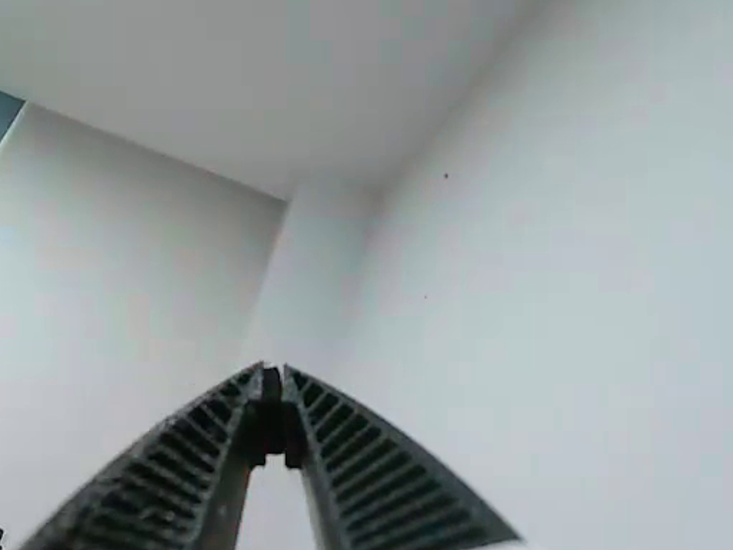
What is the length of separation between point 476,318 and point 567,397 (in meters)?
0.282

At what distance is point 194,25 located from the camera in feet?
4.535

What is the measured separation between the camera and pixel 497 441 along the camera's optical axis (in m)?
0.855

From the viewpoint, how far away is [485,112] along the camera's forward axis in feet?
4.283

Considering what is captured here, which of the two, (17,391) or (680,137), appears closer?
(680,137)

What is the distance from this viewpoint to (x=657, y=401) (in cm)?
63.6

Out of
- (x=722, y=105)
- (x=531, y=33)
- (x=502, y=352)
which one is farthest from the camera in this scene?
(x=531, y=33)

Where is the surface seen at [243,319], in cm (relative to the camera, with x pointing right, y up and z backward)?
(-35.5, -12.8, -185.5)

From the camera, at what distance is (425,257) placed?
1320 millimetres

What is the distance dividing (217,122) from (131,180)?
15.65 inches

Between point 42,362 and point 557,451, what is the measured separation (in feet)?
4.596

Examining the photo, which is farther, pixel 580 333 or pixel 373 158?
pixel 373 158

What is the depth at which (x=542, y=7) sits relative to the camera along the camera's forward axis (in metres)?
1.194

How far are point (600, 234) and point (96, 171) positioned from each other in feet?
4.998

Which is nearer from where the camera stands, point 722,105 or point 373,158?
point 722,105

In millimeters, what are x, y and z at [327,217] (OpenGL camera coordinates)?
(-108, 160, -1801)

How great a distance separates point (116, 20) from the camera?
141.1cm

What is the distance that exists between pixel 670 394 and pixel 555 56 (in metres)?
0.673

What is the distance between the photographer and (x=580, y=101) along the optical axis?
3.215 ft

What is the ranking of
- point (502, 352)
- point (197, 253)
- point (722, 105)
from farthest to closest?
point (197, 253), point (502, 352), point (722, 105)

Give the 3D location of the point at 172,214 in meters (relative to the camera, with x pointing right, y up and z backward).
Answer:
(-0.573, 0.178, -1.892)

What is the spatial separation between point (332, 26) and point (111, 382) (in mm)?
1066

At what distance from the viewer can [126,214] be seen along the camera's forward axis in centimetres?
185.2
